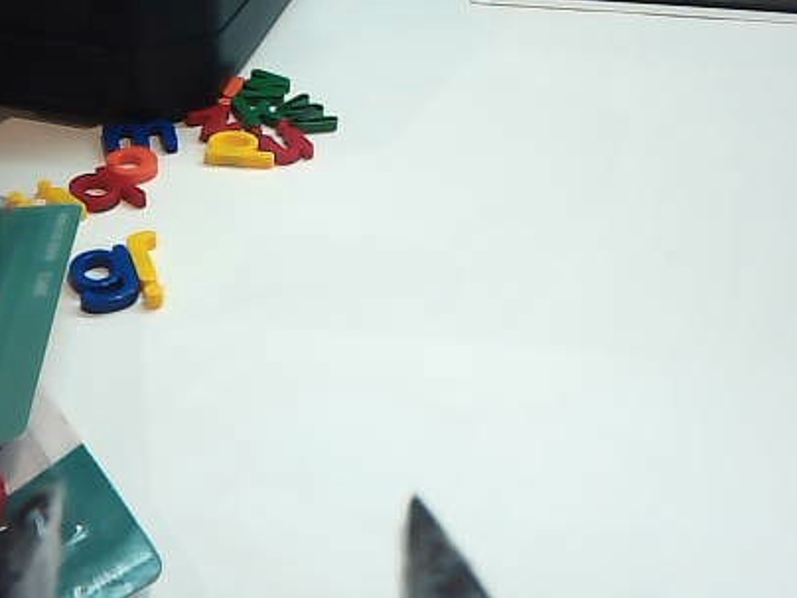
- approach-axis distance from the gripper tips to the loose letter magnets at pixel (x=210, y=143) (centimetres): 30.8
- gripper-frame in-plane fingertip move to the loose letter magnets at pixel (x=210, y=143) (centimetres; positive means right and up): -4.3, -11.1
